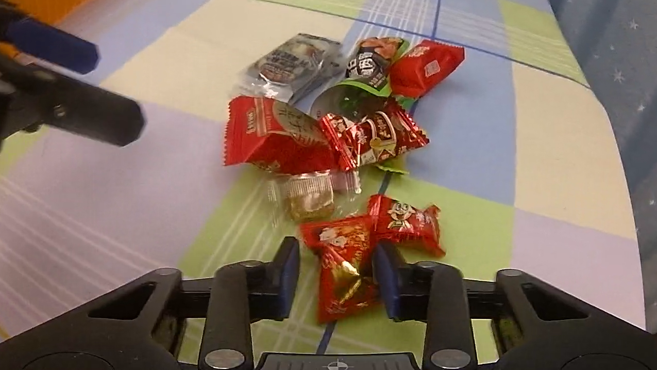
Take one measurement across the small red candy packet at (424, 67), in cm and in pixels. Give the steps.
Physical size ≈ 3.1 cm
Endpoints: (410, 49), (438, 83)
Size in the image = sqrt((438 - 410)^2 + (83 - 49)^2) = 44 px
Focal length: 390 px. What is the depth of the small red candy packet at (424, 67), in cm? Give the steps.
Depth = focal length * physical size / size in the image = 390 * 3.1 / 44 = 27.5 cm
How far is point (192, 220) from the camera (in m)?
0.182
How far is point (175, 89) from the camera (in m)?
0.252
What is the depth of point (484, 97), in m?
0.278
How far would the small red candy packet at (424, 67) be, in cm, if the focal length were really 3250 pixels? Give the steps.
Depth = focal length * physical size / size in the image = 3250 * 3.1 / 44 = 229.0 cm
